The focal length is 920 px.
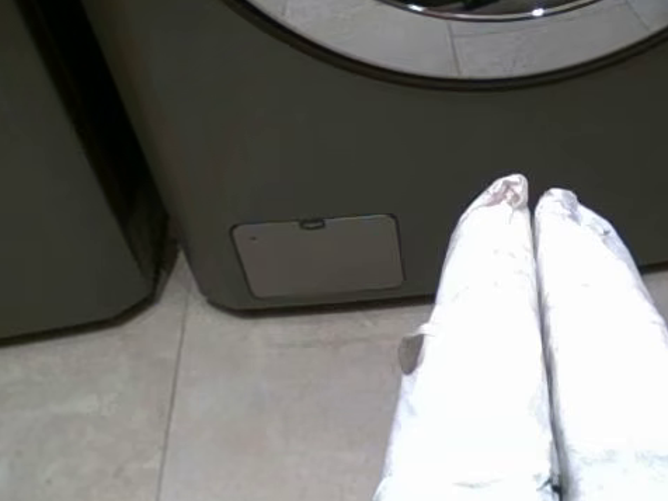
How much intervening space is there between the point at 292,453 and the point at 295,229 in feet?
0.687

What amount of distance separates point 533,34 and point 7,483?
63.3cm

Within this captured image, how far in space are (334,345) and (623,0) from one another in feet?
1.439

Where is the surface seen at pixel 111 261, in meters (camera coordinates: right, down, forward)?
(-0.212, 0.012, 0.920)

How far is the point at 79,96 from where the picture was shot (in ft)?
2.679

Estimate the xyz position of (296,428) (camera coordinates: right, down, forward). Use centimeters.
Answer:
(-3.3, 17.0, 87.5)

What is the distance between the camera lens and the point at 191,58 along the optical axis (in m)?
0.735

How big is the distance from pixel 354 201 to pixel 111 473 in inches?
13.57

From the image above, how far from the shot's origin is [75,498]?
0.870 m

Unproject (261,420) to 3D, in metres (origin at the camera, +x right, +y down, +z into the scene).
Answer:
(-0.067, 0.163, 0.886)

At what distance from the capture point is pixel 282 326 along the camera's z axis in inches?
37.50

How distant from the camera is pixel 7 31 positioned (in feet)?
2.422

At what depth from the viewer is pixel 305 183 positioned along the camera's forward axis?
2.670 ft

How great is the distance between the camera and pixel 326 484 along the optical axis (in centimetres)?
83.0

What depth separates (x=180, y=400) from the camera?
919 millimetres

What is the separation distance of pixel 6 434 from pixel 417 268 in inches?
17.12

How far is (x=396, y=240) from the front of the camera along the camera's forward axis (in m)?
0.858
